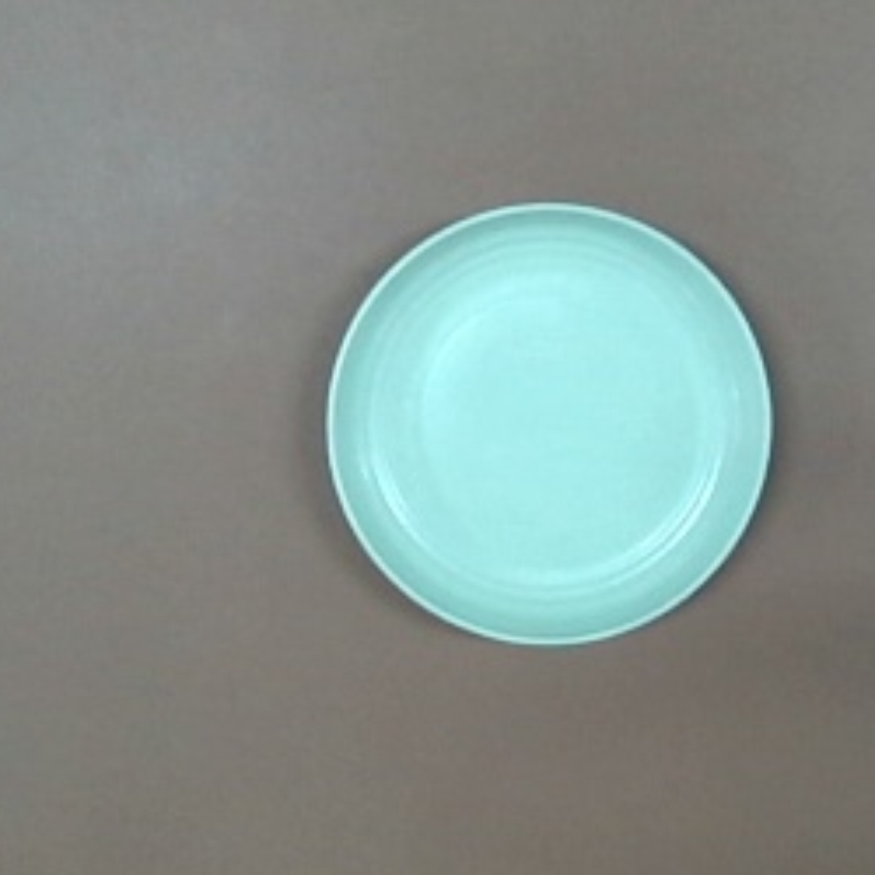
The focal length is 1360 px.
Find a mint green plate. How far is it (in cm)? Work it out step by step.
Location: (554, 474)
Opposite edges: (327, 425), (771, 425)
Span in pixels = 771 - 327 = 444 px
Physical span: about 19.9 cm
Distance from the camera = focal length * physical span / span in pixels = 1360 * 19.9 / 444 = 61.0 cm
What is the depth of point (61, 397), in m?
0.630
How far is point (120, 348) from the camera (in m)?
0.627
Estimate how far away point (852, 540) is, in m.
0.643
